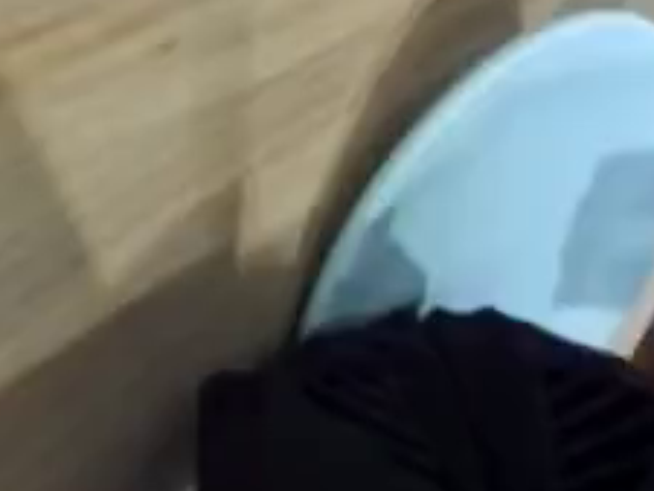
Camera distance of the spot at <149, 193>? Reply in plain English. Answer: The distance between the lens and the spot at <149, 193> is 13.0 cm.
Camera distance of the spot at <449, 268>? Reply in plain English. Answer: The distance between the lens and the spot at <449, 268> is 20.4 cm.
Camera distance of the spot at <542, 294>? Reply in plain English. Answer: The distance between the lens and the spot at <542, 294> is 22.4 cm.
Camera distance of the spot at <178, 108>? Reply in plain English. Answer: The distance between the lens and the spot at <178, 108> is 12.9 cm.
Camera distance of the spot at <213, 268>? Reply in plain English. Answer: The distance between the lens and the spot at <213, 268> is 15.4 cm.
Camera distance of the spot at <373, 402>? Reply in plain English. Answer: The distance between the lens and the spot at <373, 402> is 16.9 cm.
